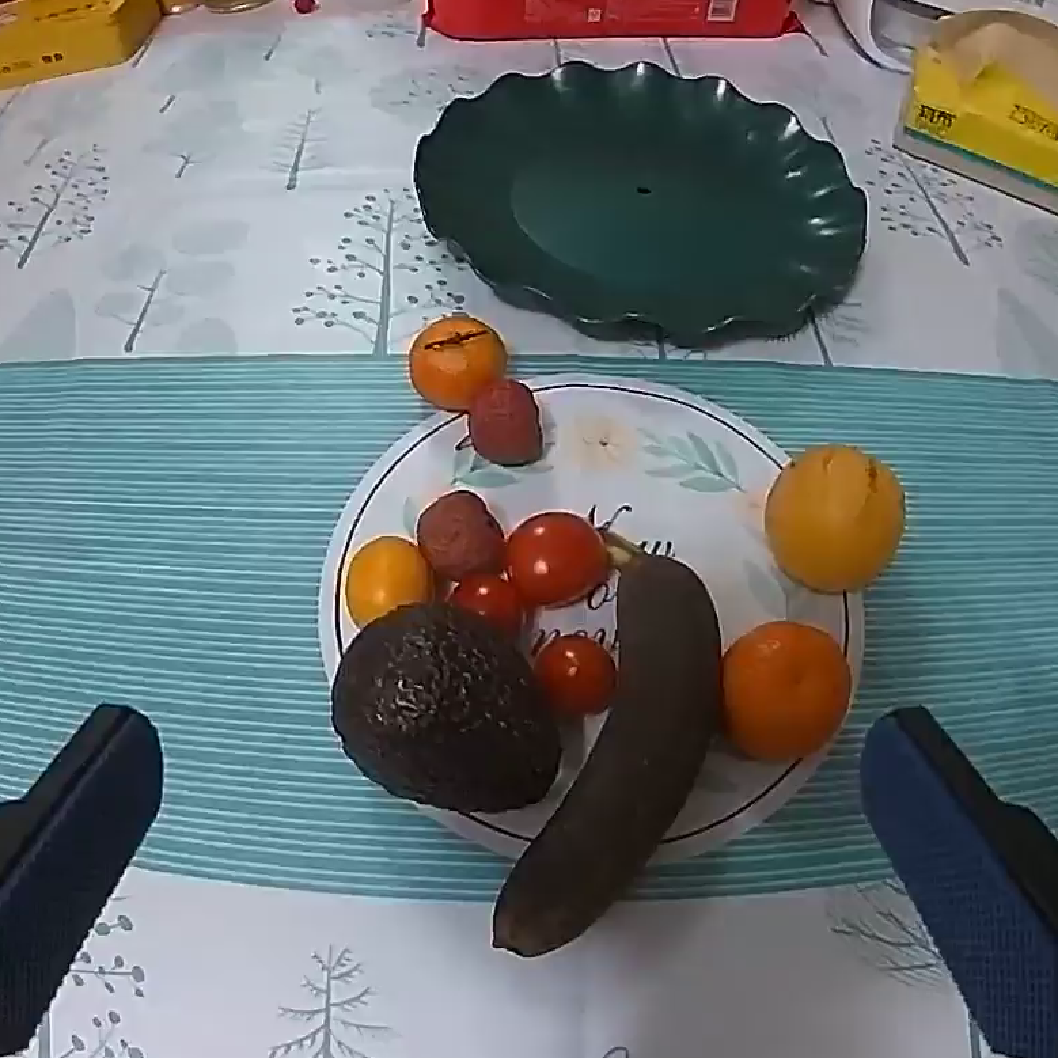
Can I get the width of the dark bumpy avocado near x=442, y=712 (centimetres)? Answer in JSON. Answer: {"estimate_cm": 6.7}
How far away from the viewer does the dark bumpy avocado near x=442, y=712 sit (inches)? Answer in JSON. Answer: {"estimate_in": 8.8}
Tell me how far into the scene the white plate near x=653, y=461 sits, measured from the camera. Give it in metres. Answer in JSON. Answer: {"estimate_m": 0.338}
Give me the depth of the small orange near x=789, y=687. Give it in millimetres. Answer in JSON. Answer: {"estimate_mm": 245}
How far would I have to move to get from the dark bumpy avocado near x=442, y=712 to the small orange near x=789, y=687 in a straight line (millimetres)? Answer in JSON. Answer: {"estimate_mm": 108}
